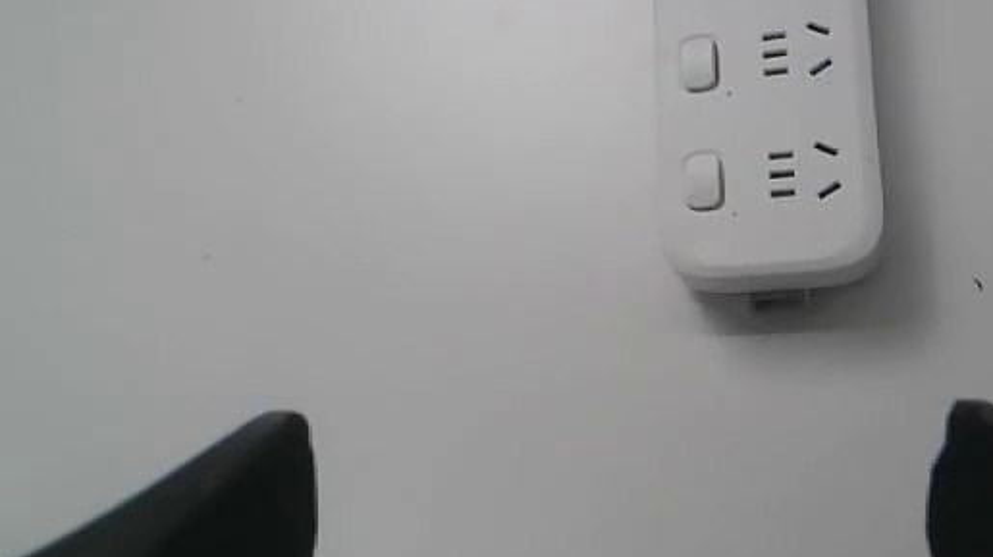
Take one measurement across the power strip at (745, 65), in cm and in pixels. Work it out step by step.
Actual size: about 6.9 cm
Endpoints: (658, 67), (870, 64)
Size in the image = sqrt((870 - 658)^2 + (67 - 64)^2) = 212 px
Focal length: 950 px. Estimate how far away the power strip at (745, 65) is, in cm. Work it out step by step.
Distance = focal length * actual size / size in the image = 950 * 6.9 / 212 = 30.9 cm
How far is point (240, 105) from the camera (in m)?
0.408
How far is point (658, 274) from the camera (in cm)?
33.6
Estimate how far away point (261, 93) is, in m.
0.406
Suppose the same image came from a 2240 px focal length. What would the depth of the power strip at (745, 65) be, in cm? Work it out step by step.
Distance = focal length * actual size / size in the image = 2240 * 6.9 / 212 = 72.9 cm
